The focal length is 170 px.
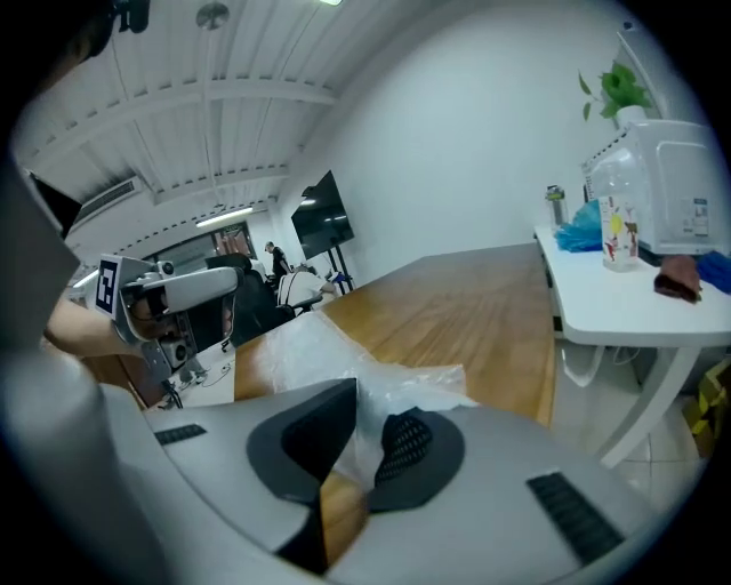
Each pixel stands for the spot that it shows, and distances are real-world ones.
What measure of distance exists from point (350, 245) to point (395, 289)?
1766 millimetres

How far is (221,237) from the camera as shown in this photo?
3.16m

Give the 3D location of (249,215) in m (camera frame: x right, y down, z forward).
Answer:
(-2.730, -1.755, 3.450)

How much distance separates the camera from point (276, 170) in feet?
8.19

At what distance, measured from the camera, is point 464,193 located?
39.60 inches

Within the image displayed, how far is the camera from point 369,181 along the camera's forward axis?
5.081 feet

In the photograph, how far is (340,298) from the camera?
0.60 meters

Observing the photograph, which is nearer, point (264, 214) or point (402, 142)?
point (402, 142)

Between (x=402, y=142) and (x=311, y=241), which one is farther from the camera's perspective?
(x=311, y=241)

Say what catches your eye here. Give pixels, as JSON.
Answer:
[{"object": "plastic bag", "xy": [344, 360]}]

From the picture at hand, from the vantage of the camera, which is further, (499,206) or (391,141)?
(391,141)

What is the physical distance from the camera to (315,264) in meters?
3.08

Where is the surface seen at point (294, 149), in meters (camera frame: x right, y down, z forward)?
(-1.126, -2.239, 2.179)

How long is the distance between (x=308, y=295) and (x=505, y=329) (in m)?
1.69

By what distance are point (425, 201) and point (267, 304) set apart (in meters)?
1.42

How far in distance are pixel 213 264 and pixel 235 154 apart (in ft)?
7.30

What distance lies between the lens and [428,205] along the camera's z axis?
4.062 ft

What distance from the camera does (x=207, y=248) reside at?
3.00 m
